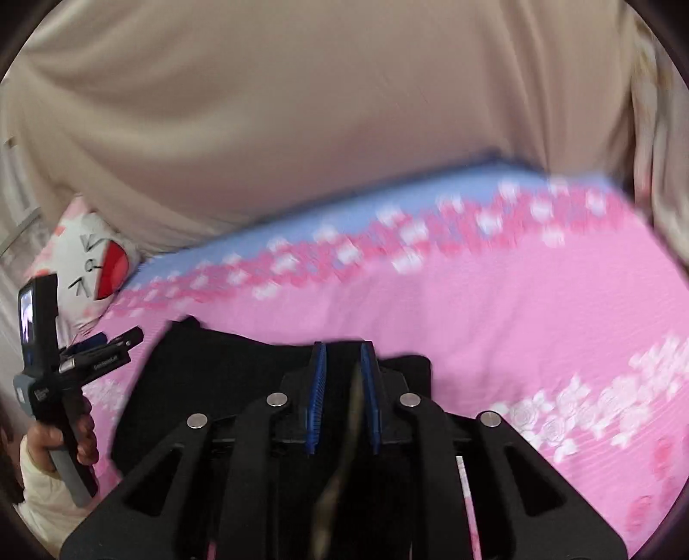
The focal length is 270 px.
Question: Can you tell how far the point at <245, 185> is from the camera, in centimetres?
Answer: 39.4 centimetres

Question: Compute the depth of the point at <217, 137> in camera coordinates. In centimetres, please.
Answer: 30.1 centimetres

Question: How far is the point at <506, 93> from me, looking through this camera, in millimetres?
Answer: 235 millimetres

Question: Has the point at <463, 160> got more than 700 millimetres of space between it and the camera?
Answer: nope

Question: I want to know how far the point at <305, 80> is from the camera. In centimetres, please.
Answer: 24.5 centimetres

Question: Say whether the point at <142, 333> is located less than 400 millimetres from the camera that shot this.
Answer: yep

